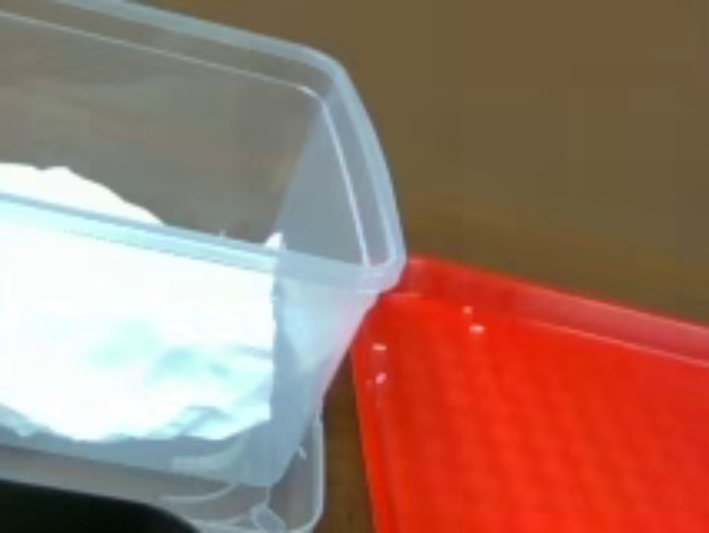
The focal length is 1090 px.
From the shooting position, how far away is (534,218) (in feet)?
2.195

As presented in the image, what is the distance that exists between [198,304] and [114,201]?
17.1 centimetres

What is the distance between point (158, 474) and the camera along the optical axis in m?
0.357

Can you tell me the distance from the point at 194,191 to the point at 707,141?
32.4 cm

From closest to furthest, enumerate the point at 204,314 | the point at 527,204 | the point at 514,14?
the point at 204,314 < the point at 514,14 < the point at 527,204

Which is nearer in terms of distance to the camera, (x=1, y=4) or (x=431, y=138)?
(x=1, y=4)

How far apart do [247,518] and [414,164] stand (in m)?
0.329

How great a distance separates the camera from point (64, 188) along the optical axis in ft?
1.498

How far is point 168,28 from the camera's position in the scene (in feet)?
1.468

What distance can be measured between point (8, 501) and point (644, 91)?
0.463 meters

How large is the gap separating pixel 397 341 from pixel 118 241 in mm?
214

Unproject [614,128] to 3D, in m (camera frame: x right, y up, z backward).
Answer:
(0.148, 0.080, -0.642)

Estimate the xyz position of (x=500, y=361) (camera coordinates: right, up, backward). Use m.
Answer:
(0.065, -0.044, -0.504)

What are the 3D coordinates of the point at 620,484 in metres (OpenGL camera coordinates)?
(0.107, -0.089, -0.451)

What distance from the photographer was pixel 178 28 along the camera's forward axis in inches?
17.64

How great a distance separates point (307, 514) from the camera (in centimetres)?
36.3

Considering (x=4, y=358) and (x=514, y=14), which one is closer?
(x=4, y=358)

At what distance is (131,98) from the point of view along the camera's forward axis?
0.462 metres

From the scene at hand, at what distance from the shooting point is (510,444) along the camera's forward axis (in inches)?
17.78

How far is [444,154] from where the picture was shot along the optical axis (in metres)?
0.643

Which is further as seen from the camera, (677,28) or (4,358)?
(677,28)

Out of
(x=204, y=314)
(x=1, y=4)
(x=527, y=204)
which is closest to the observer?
(x=204, y=314)

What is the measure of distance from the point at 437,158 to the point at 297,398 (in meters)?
0.324
